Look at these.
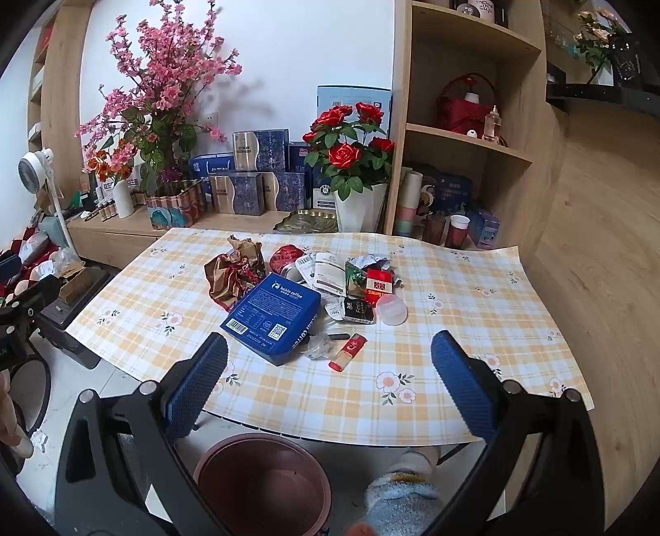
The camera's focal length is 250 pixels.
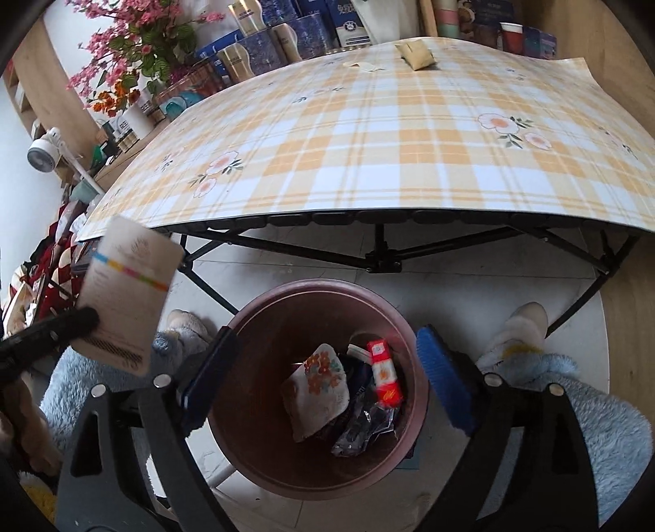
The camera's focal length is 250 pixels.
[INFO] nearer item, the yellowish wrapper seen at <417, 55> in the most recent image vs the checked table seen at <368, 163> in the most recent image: the checked table
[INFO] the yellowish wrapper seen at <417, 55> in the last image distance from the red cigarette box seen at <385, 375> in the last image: 44 cm
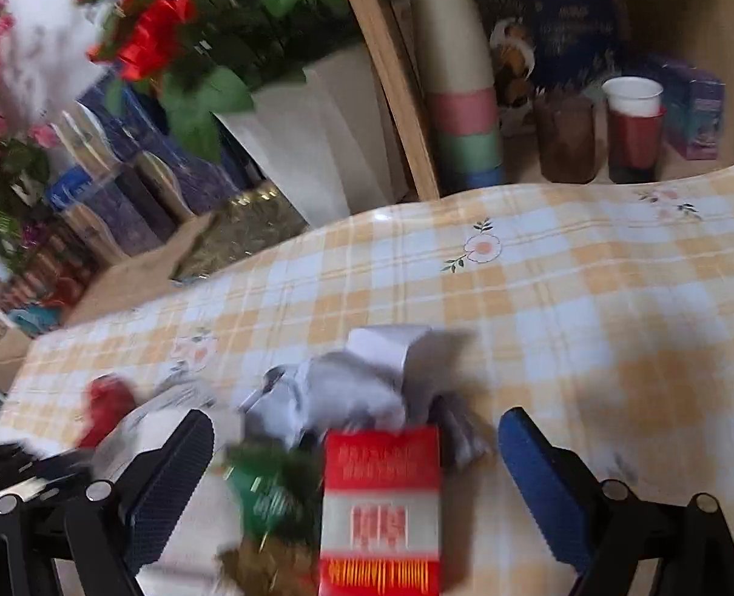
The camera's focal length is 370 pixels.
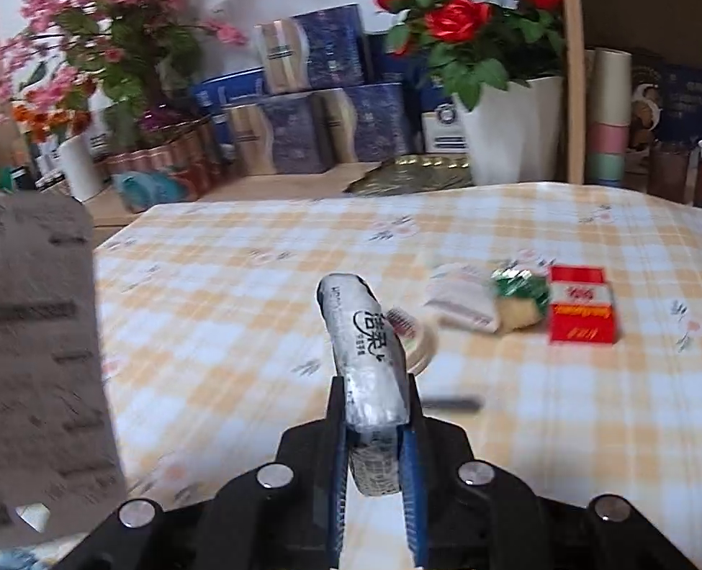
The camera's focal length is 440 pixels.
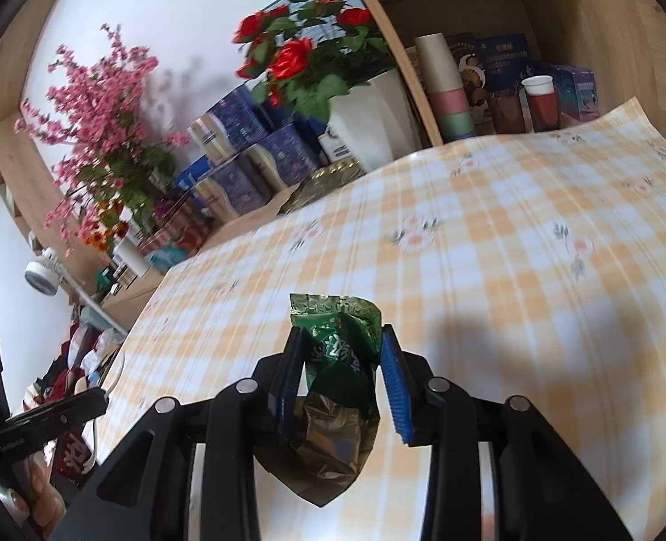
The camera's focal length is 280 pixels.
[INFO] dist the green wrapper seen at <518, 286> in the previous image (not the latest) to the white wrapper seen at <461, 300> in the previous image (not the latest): 5 cm
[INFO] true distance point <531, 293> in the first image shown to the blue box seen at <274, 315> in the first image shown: 69 cm
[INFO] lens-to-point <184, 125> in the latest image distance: 82 cm
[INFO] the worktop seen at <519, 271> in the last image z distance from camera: 20 cm
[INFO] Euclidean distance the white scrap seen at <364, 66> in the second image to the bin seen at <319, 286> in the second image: 35 cm
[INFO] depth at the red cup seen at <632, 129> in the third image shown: 28 cm
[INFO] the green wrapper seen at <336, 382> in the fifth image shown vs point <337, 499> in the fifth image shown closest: the green wrapper seen at <336, 382> in the fifth image shown
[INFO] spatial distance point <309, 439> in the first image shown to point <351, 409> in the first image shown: 8 cm
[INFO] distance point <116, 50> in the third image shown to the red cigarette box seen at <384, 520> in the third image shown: 37 cm
